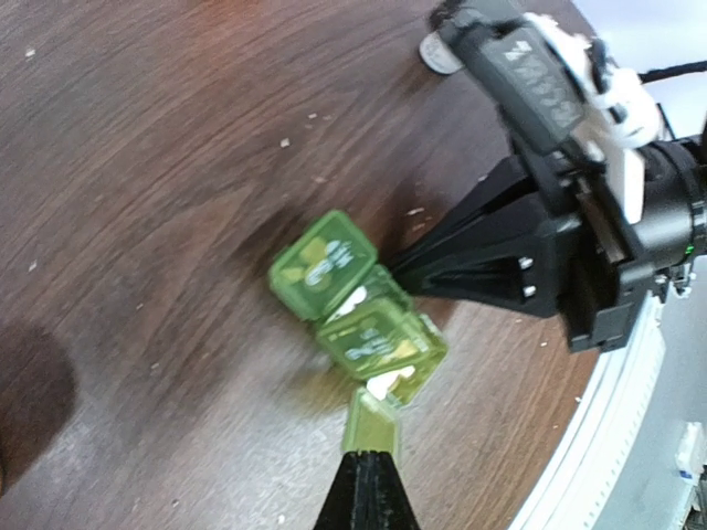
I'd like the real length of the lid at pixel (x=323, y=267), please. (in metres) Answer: 0.042 m
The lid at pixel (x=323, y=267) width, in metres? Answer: 0.029 m
